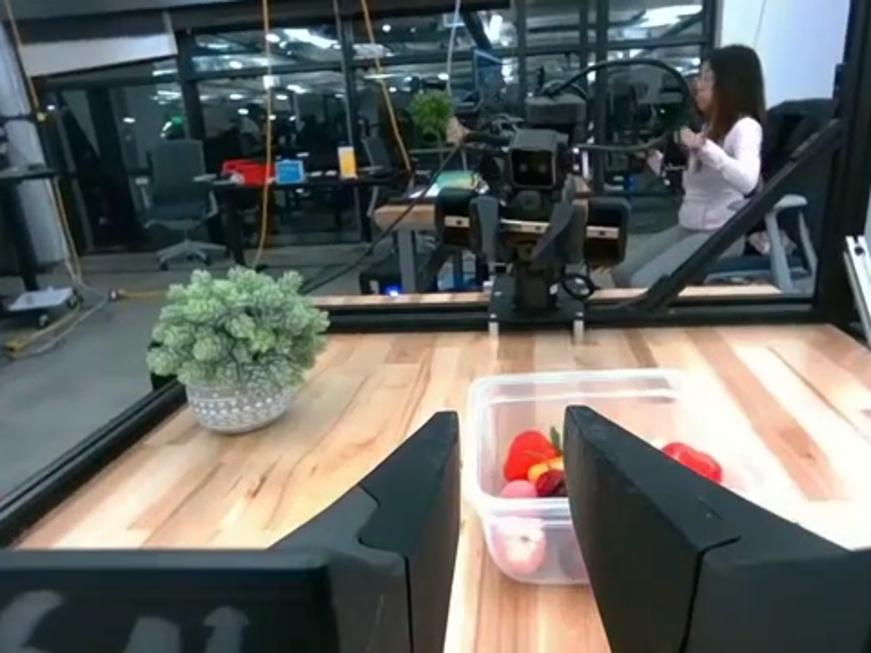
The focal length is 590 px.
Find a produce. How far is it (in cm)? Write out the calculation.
Pixel: (530, 447)
Edge pixels: (504, 471), (547, 437)
Size in pixels = √((547 - 504)² + (471 - 437)²) = 55 px
Actual size ≈ 3.8 cm
Depth = focal length × actual size / size in pixels = 590 × 3.8 / 55 = 40.8 cm
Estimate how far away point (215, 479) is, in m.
0.46
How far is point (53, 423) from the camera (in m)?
2.40
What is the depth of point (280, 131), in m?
4.39
